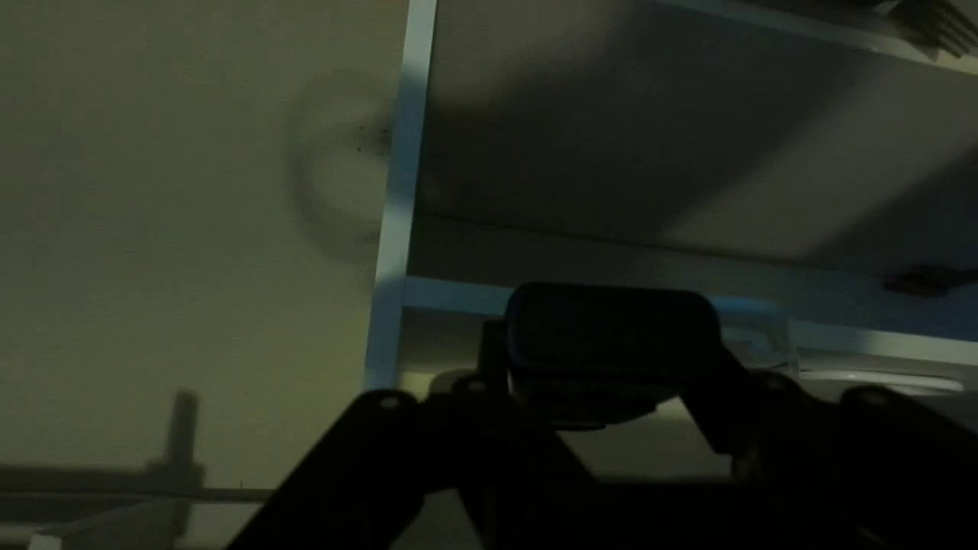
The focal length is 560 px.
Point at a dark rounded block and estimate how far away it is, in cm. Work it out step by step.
Pixel: (611, 329)
Edges: (507, 327), (721, 340)
Span in the image = sqrt((721 - 507)^2 + (340 - 327)^2) = 214 px
True span ≈ 5.1 cm
Depth = focal length * true span / span in the image = 560 * 5.1 / 214 = 13.3 cm
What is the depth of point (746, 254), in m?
0.72
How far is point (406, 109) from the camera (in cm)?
26.1
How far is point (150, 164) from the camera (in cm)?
60.6
